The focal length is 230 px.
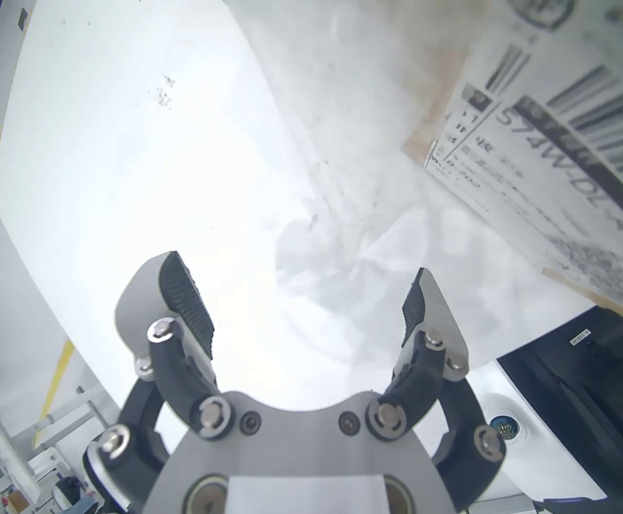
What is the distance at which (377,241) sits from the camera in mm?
156

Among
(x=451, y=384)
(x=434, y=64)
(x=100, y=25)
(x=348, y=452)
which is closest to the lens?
(x=348, y=452)

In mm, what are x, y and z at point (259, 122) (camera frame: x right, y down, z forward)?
(-31, -99, 165)

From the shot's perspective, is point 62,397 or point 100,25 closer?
point 100,25

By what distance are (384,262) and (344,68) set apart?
4.90 inches

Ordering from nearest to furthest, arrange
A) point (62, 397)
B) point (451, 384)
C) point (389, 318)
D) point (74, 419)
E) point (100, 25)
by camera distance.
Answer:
point (451, 384) < point (389, 318) < point (100, 25) < point (74, 419) < point (62, 397)

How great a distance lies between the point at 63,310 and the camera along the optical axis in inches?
13.19

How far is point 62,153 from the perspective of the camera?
253mm

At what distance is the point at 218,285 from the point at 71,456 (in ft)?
12.16

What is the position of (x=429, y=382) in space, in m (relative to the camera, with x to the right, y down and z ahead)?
(0.039, 0.038, 0.069)

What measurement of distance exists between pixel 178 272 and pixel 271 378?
160 mm

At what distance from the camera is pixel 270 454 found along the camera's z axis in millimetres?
52

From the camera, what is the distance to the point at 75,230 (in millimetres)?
276

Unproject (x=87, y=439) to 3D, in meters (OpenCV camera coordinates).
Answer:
(-1.865, 1.550, 1.808)

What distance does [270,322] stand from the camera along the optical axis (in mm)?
203

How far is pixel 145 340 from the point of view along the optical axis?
81 mm

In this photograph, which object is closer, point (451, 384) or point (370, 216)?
point (451, 384)

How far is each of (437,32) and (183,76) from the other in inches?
7.16

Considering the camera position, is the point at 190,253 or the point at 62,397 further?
the point at 62,397

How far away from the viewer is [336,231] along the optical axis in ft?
0.54

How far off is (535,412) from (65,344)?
8.383 ft

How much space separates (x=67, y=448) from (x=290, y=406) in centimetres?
362.6

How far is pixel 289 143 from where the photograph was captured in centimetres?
16.1
